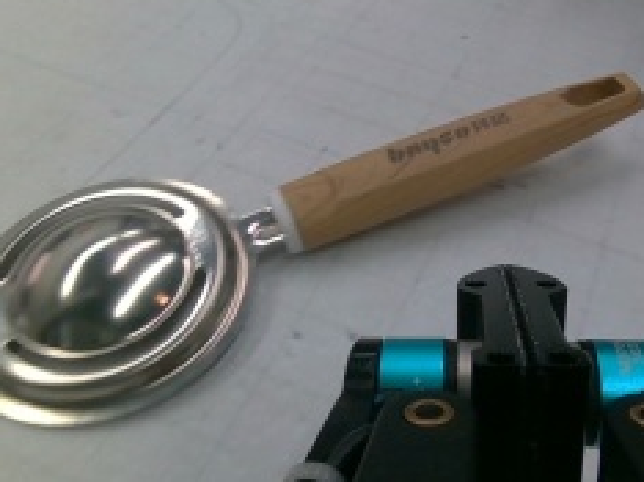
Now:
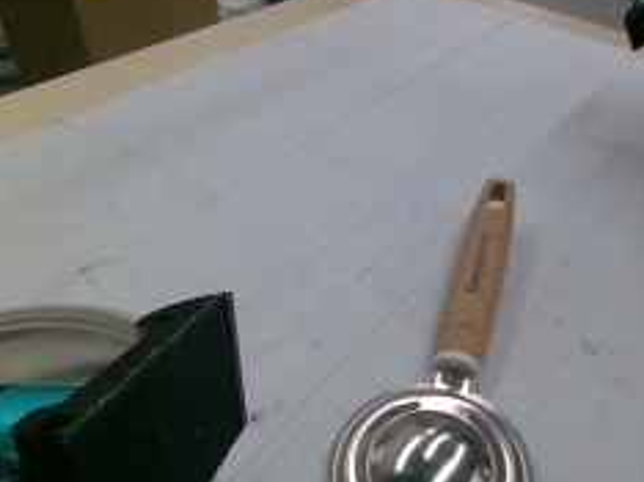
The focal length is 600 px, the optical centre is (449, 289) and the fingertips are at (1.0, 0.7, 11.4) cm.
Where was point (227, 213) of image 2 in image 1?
out of view
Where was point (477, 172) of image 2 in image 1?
out of view
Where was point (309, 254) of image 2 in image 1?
[75, 95]
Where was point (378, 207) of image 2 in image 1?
[184, 22]
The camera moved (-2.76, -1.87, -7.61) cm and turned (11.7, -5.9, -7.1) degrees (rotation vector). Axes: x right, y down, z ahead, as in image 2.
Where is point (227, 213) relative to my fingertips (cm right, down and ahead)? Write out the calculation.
In image 1: out of view, so can't triangulate
Depth: about 31.5 cm
Right of the camera = (x - centre x) * depth / focal length = (227 - 449) * 31.5 / 600 = -11.7 cm
Down from the camera = (y - centre y) * depth / focal length = (213 - 289) * 31.5 / 600 = -4.0 cm
From the fingertips = (right, down, depth) - fingertips = (-11.7, -4.0, 31.5) - (1.0, 0.7, 11.4) = (-12.7, -4.7, 20.1) cm
Is that point where the fingertips would close? no
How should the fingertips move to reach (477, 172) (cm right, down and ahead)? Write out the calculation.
In image 1: out of view, so can't triangulate
Depth: about 37.1 cm
Right of the camera = (x - centre x) * depth / focal length = (477 - 449) * 37.1 / 600 = 1.7 cm
Down from the camera = (y - centre y) * depth / focal length = (172 - 289) * 37.1 / 600 = -7.2 cm
From the fingertips = (right, down, depth) - fingertips = (1.7, -7.2, 37.1) - (1.0, 0.7, 11.4) = (0.7, -7.9, 25.7) cm
Is that point where the fingertips would close? no
